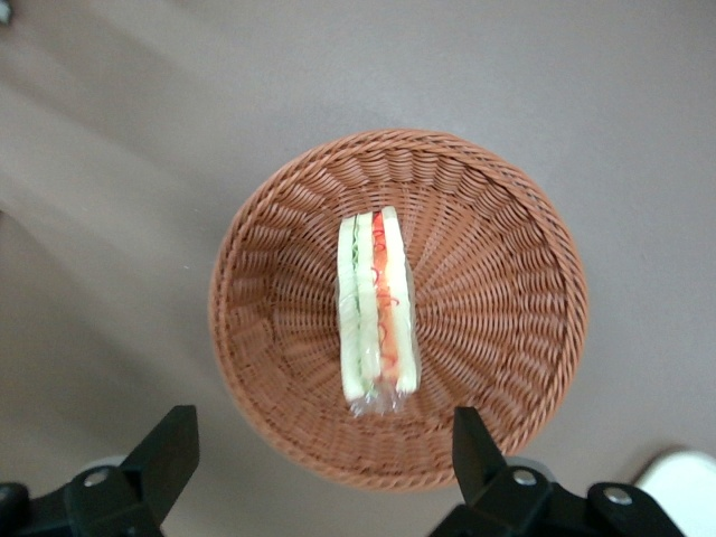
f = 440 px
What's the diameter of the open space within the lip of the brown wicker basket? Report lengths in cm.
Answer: 27 centimeters
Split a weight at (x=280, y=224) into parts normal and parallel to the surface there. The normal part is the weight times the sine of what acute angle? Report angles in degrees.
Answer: 28°
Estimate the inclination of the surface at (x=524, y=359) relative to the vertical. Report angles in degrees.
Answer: 29°
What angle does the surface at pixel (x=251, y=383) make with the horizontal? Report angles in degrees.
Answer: 57°
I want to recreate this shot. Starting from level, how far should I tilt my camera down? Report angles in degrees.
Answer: 80°
